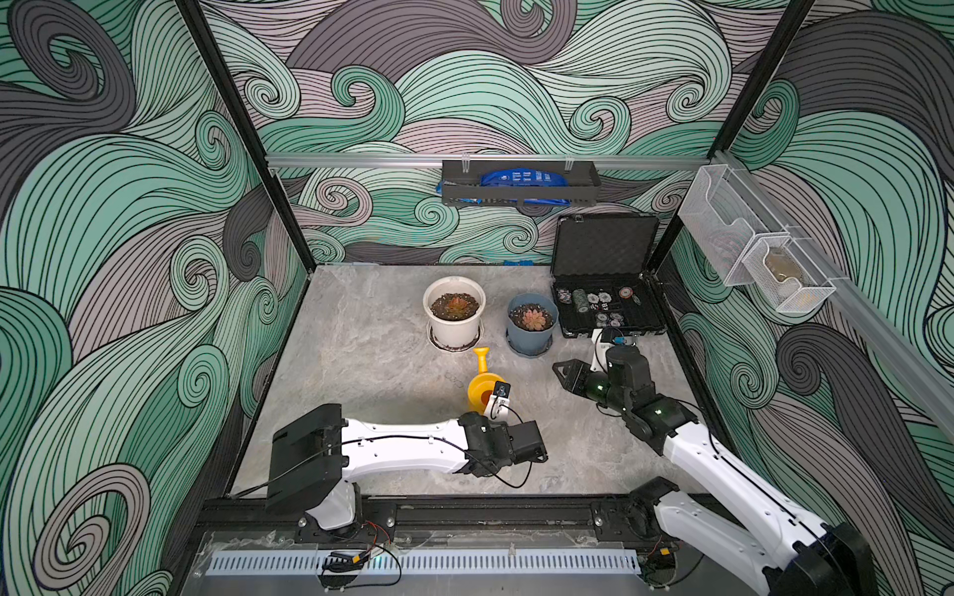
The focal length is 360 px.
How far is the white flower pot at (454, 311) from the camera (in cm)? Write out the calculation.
True size ≈ 19.5 cm
Opposite edges: (454, 276), (454, 346)
Size in the image = 346 − 276 = 70 px
Depth = focal length × true size ÷ size in the image = 360 × 19.5 ÷ 70 = 100.3 cm
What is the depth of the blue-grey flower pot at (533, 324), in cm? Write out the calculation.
True size ≈ 17.5 cm
Opposite edges: (533, 293), (533, 356)
Size in the image = 356 − 293 = 63 px
Depth = focal length × true size ÷ size in the image = 360 × 17.5 ÷ 63 = 100.0 cm
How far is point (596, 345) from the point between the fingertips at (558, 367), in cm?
12.2
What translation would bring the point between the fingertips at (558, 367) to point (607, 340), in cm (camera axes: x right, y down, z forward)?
7.4, -7.3, -9.6
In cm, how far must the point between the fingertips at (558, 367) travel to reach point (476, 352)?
19.8
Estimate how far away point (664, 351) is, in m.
1.02
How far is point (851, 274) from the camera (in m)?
0.64
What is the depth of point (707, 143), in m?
0.96
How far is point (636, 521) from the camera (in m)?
0.67
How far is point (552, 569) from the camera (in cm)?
69.9
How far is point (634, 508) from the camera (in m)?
0.66
